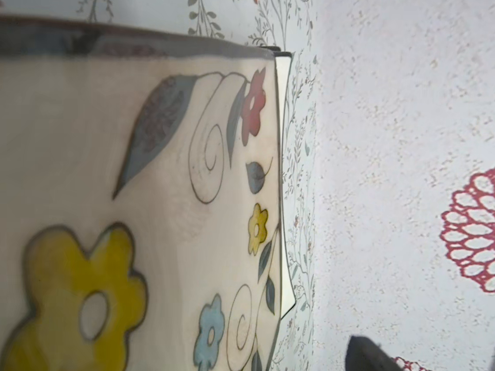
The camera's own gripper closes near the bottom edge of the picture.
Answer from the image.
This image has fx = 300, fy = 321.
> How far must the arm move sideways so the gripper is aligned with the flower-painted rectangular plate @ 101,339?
4.1 cm to the left
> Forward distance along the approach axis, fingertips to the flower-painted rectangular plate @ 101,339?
about 0.8 cm
